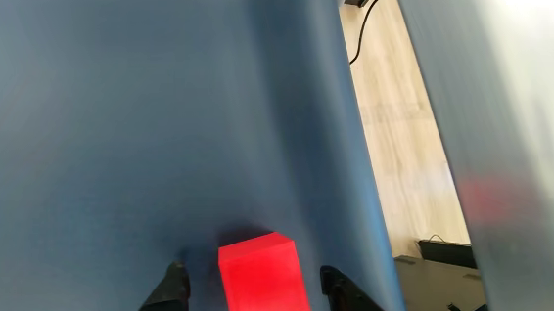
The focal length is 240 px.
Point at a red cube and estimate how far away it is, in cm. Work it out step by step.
Pixel: (259, 267)
Endpoints: (227, 295), (302, 276)
Apparent size = sqrt((302 - 227)**2 + (295 - 276)**2) = 77 px
Physical size ~ 3.6 cm
Distance = focal length * physical size / apparent size = 240 * 3.6 / 77 = 11.2 cm
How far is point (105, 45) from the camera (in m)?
0.13
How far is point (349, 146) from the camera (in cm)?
16.2
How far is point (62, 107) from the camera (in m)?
0.12
